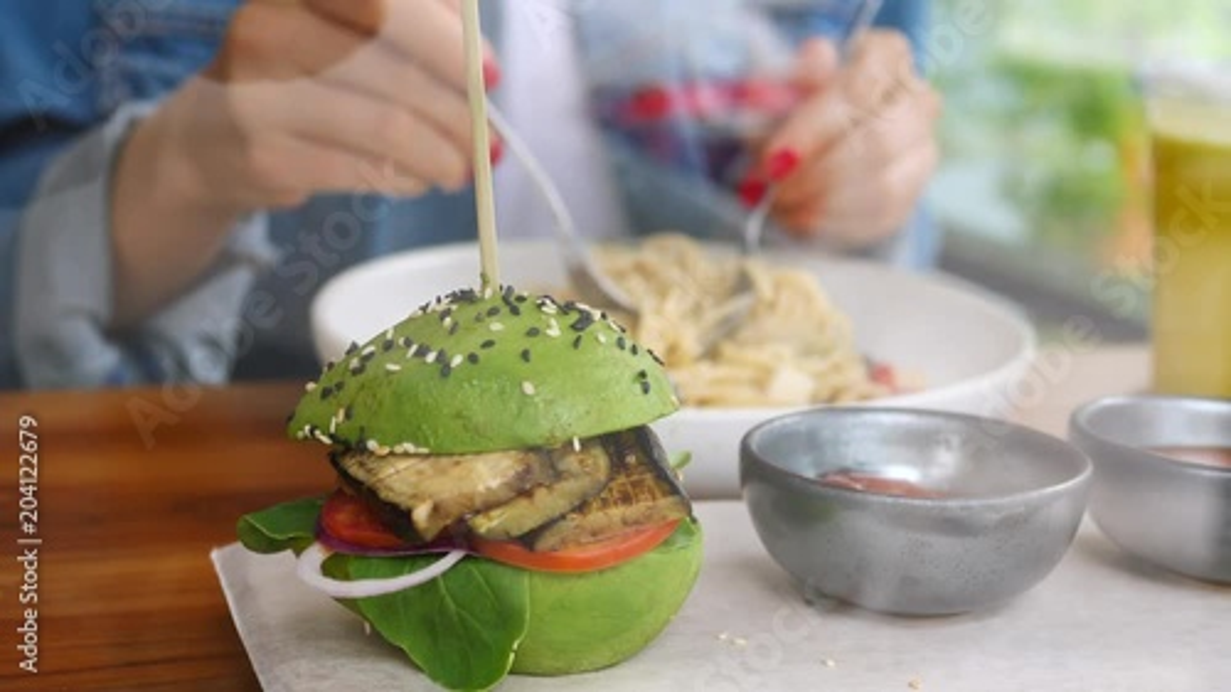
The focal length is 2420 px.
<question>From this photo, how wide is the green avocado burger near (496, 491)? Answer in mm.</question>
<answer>88 millimetres</answer>
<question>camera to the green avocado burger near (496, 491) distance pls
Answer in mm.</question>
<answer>538 millimetres</answer>
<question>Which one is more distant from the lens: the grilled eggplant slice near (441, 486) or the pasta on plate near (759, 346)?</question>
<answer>the pasta on plate</answer>
